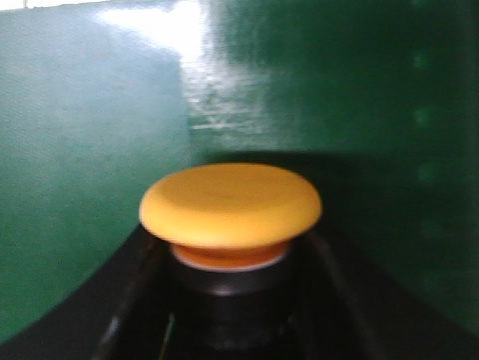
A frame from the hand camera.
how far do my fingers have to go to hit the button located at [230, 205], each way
0.3 centimetres to the left / 2.2 centimetres up / 1.9 centimetres back
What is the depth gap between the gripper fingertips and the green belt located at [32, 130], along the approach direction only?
About 3.2 centimetres
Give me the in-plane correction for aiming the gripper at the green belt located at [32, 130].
5.9 centimetres to the left / 1.5 centimetres up
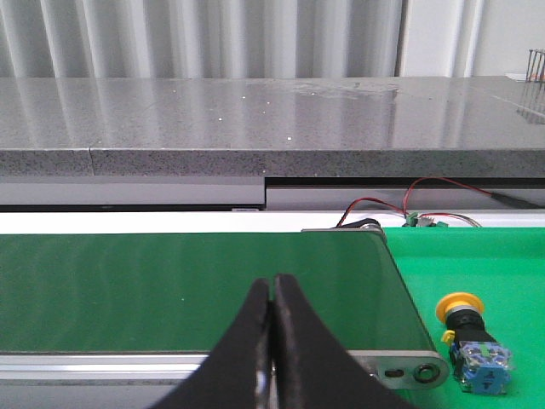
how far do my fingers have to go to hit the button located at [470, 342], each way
14.8 centimetres to the right / 14.7 centimetres down / 16.5 centimetres forward
